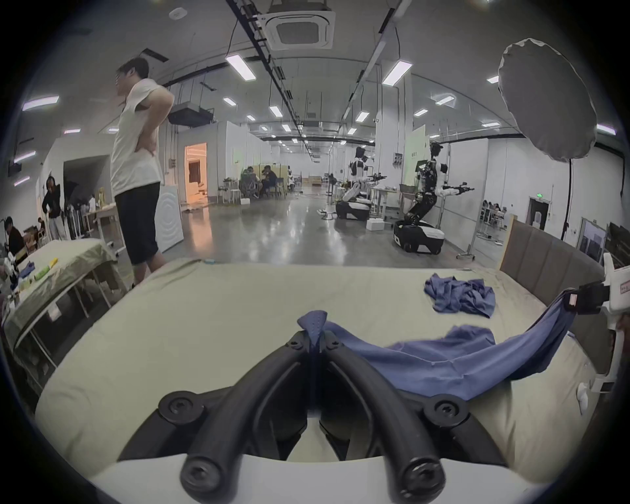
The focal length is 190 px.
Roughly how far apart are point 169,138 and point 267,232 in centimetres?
626.5

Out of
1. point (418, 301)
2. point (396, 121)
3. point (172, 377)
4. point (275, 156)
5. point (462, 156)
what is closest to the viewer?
point (172, 377)

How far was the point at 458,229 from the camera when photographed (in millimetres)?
2390

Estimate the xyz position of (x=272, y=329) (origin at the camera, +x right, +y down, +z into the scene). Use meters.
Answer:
(-0.112, 0.203, 0.459)

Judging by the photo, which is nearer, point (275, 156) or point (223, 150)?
point (223, 150)

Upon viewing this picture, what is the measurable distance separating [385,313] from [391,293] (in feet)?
0.414

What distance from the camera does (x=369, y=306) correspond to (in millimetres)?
565

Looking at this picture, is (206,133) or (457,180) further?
(206,133)

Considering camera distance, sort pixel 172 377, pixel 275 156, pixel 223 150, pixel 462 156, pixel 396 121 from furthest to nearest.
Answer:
pixel 275 156
pixel 223 150
pixel 396 121
pixel 462 156
pixel 172 377

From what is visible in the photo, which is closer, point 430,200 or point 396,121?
point 430,200

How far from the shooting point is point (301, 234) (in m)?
2.817

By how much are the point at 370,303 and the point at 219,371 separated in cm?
47.9

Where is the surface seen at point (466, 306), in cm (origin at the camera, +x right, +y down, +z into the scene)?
(53.7, 19.2, 50.1)

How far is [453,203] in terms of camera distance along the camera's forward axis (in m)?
2.475

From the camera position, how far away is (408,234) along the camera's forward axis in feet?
7.256

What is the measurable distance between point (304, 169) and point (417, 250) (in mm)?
5693

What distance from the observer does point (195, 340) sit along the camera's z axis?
380 millimetres

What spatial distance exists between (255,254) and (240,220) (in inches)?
71.54

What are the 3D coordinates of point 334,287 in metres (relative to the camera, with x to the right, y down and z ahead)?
(0.069, 0.125, 0.664)

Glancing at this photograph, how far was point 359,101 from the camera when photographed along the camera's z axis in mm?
5188

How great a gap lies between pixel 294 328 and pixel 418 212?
2400mm

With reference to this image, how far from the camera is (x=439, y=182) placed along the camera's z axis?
6.234 ft

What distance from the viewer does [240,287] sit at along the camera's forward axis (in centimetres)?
63.0
